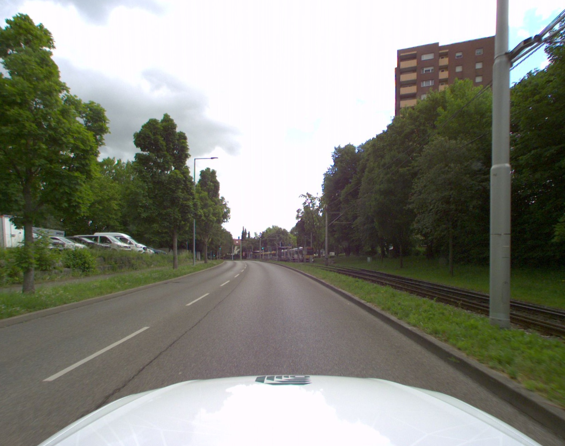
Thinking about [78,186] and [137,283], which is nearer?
[78,186]

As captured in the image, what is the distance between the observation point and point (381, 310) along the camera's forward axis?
24.6 feet

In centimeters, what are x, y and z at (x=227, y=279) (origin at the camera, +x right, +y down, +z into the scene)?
(-316, 325, 1891)

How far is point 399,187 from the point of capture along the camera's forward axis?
33.6 m

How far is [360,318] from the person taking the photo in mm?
7166

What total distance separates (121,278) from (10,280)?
13.4 ft

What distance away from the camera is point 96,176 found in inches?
419

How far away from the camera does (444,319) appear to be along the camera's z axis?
6133 millimetres

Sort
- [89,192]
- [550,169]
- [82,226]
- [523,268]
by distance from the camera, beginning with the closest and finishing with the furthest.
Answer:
1. [89,192]
2. [550,169]
3. [523,268]
4. [82,226]

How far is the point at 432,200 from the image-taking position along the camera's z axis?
2442cm

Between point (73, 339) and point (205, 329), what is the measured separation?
92.0 inches

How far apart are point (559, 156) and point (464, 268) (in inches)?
409

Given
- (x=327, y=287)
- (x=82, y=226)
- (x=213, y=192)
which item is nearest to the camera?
(x=327, y=287)

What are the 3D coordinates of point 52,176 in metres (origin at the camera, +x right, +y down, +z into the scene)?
(-6.45, -1.26, 9.39)

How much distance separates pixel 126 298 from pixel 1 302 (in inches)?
149

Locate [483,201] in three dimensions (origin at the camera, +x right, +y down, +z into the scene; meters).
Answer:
(14.72, -1.46, 24.86)

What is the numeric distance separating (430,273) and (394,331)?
888 inches

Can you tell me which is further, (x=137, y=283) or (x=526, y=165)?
(x=526, y=165)

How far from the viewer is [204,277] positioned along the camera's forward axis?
21.2 m

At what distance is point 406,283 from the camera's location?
1740 cm

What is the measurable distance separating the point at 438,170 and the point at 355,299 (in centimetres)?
1640

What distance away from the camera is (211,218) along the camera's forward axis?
3417cm
